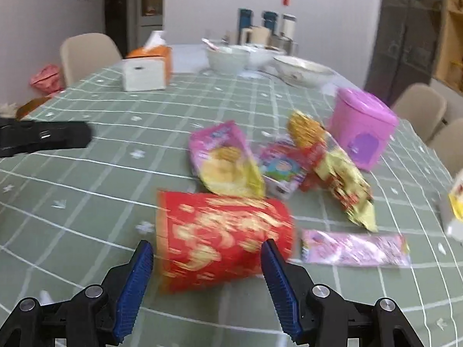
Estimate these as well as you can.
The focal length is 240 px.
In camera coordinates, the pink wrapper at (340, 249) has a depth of 17.6 cm.
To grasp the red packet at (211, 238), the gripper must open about 5.1 cm.
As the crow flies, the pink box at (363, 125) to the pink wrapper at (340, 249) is 15.9 cm.
